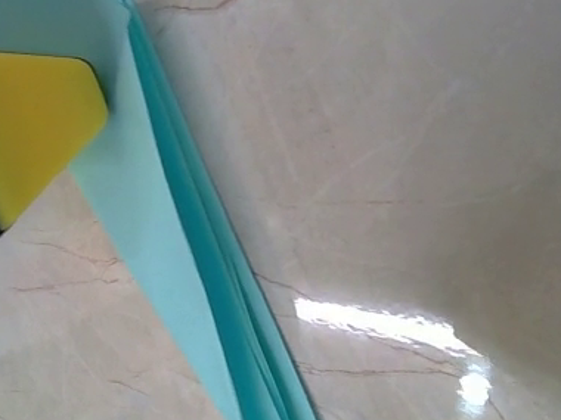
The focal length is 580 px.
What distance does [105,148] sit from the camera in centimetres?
15.1

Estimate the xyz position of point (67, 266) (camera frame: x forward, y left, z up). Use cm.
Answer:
(17.6, 6.6, -1.7)

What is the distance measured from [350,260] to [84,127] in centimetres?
6.6

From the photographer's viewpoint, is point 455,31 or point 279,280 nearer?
point 455,31

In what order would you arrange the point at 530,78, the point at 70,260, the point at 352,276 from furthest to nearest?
the point at 70,260 → the point at 352,276 → the point at 530,78

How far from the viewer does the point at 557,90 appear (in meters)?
0.091

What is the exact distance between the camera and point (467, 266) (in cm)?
10.5

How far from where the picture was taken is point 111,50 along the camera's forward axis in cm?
14.2

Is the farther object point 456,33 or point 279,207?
point 279,207

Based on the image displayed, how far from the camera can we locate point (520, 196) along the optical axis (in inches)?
3.83

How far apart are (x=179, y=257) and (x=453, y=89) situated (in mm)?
78

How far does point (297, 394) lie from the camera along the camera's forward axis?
0.133m

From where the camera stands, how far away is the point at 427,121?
103mm

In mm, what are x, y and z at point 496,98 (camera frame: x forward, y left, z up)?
(96, -35, 18)

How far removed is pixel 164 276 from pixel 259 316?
31 millimetres

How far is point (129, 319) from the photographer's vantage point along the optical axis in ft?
0.538

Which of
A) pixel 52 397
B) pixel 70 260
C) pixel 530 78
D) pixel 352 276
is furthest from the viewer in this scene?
pixel 52 397

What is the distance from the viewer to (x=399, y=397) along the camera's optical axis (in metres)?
0.119

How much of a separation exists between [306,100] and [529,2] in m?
0.042

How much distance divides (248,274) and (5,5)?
0.104 m

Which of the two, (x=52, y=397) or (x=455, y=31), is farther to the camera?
(x=52, y=397)

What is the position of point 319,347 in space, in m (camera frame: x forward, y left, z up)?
(0.127, -0.009, -0.031)

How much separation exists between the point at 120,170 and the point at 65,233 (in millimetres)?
36
